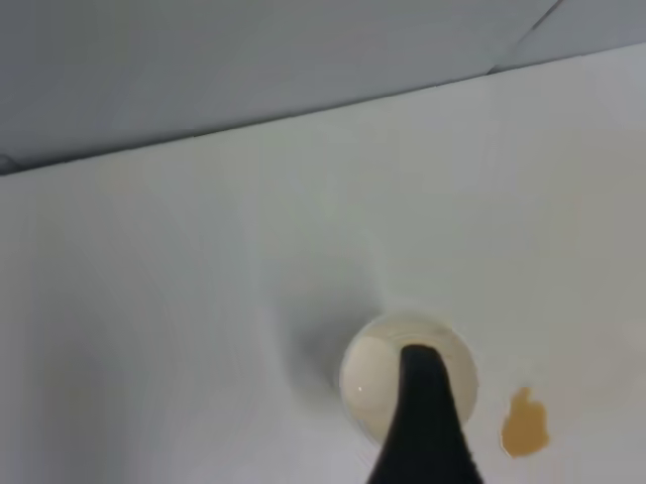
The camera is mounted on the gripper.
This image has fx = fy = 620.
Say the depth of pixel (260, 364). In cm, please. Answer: 48.1 cm.
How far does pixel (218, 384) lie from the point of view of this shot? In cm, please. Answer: 47.3 cm.
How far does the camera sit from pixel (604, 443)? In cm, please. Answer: 52.0 cm.
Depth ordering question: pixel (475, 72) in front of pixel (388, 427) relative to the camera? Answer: Nope.
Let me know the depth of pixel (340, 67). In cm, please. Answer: 46.2 cm.
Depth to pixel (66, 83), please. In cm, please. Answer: 38.0 cm.
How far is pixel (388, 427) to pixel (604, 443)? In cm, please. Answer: 20.1 cm.
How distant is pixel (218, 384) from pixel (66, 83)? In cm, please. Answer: 23.7 cm.
